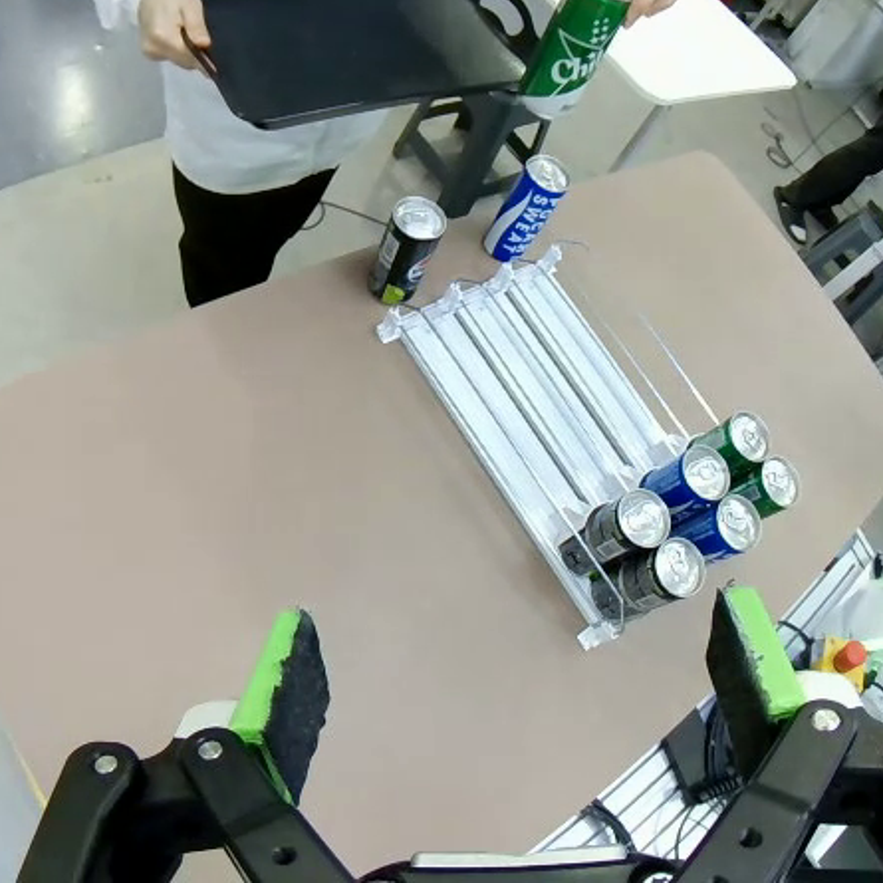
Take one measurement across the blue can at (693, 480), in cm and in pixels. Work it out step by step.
Actual span: about 6.5 cm
Opposite edges: (664, 499), (724, 460)
Span in the image = sqrt((724 - 664)^2 + (499 - 460)^2) = 72 px
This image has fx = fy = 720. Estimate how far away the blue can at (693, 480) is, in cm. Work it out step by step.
Depth = focal length * actual span / span in the image = 720 * 6.5 / 72 = 65.0 cm
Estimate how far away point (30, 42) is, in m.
1.78
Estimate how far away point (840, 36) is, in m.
3.11
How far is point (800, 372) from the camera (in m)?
0.93
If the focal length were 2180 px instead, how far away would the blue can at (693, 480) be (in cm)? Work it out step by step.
Depth = focal length * actual span / span in the image = 2180 * 6.5 / 72 = 196.8 cm
